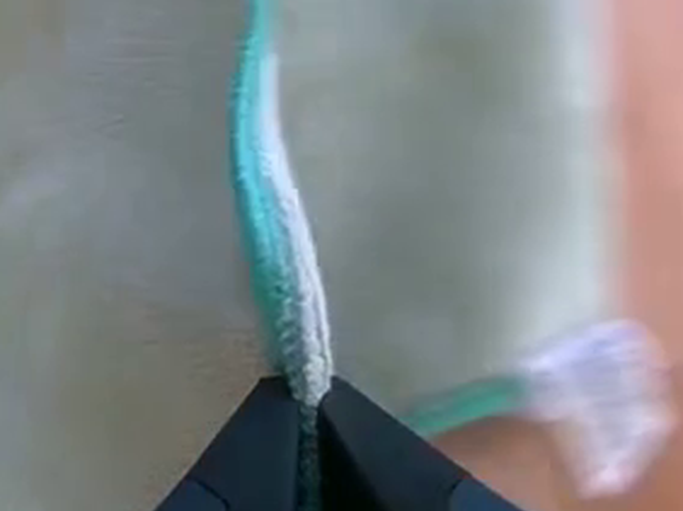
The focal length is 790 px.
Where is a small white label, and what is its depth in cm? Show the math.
Position in the image: (594, 374)
Opposite edges: (569, 338), (648, 465)
Size in the image = √((648 − 569)² + (465 − 338)²) = 150 px
Physical size ≈ 3.4 cm
Distance = focal length × physical size ÷ size in the image = 790 × 3.4 ÷ 150 = 17.9 cm
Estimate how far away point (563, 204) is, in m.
0.175
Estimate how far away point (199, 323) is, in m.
0.173
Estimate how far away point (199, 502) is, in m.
0.070
